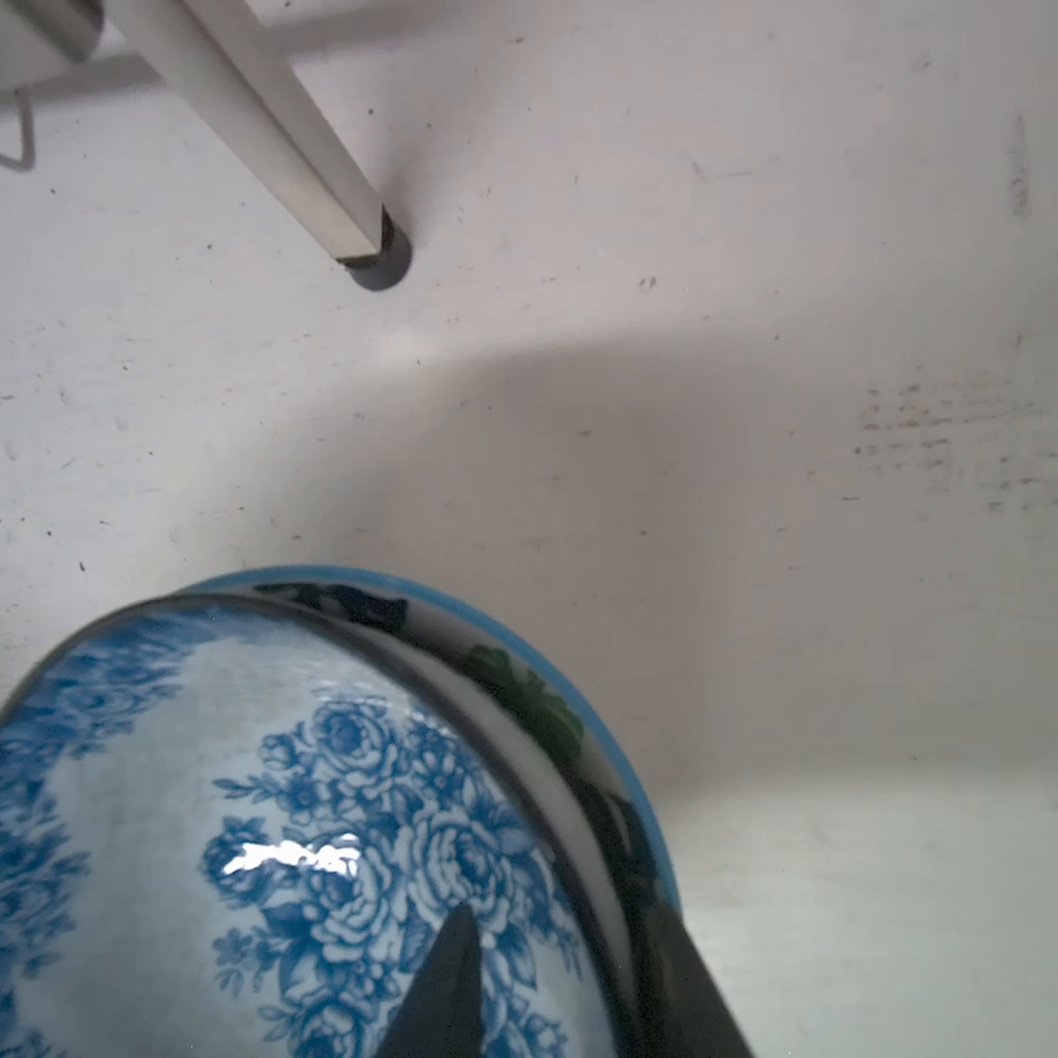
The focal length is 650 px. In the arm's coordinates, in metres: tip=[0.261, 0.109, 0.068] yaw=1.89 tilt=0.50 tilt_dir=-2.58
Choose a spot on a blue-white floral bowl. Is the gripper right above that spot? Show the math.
Blue-white floral bowl: at (236, 810)
Going straight down, the gripper lands at: (589, 799)
Offset right in the image ~ -0.069 m
Offset up in the image ~ 0.005 m
Image right, in the arm's axes = (cos(yaw), sin(yaw)) = (cos(1.89), sin(1.89)) = (-0.314, 0.949)
Image up, in the arm's axes = (-sin(yaw), cos(yaw)) = (-0.949, -0.314)
Move = offset right * image right + offset up * image up = -0.069 * (-0.314, 0.949) + 0.005 * (-0.949, -0.314) = (0.017, -0.067) m
Target = tip + move = (0.261, 0.109) + (0.017, -0.067) = (0.278, 0.042) m
Length of the move = sqrt(0.017**2 + (-0.067)**2) = 0.069 m
Lined up (within 0.02 m)? 0.069 >= 0.02, so no
